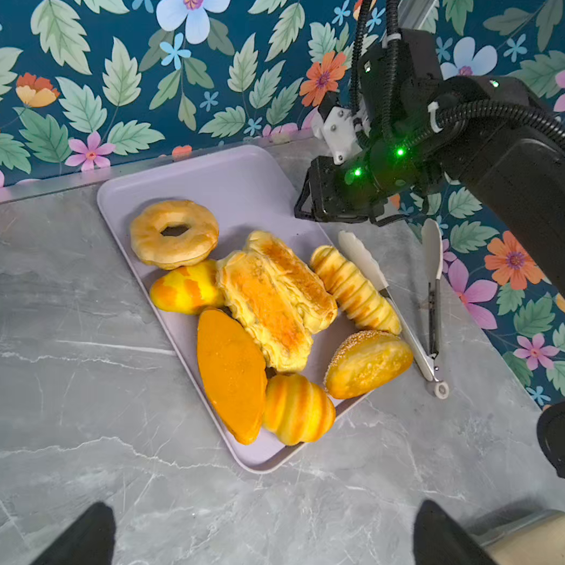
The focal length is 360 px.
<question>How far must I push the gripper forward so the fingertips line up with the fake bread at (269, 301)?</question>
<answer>298 mm</answer>
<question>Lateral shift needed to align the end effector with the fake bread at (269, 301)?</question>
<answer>right by 6 mm</answer>
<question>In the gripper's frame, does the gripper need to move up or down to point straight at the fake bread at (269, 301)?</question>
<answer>down</answer>
